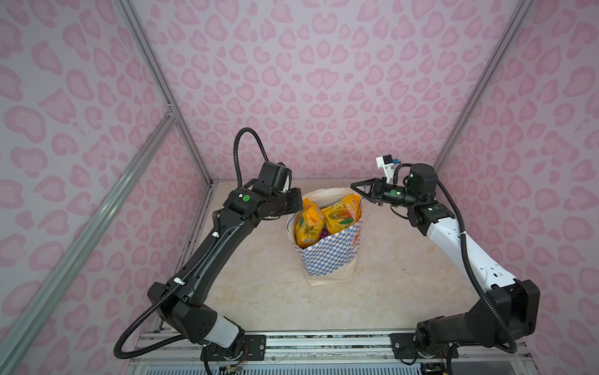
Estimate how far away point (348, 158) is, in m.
1.173
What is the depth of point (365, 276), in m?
0.912
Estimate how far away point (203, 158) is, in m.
1.150
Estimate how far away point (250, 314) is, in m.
0.815
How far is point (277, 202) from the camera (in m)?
0.574
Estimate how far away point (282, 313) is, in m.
0.822
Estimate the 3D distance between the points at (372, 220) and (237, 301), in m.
0.656
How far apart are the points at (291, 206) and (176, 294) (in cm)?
33.2
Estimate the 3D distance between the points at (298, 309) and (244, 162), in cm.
72.8
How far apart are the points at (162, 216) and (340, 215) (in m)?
0.677
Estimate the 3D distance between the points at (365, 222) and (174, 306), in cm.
83.3
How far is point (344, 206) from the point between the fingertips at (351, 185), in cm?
15.6
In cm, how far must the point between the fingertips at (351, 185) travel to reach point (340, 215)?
15.8
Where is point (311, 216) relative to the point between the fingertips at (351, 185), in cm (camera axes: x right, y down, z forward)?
-12.3, 9.8, 3.2
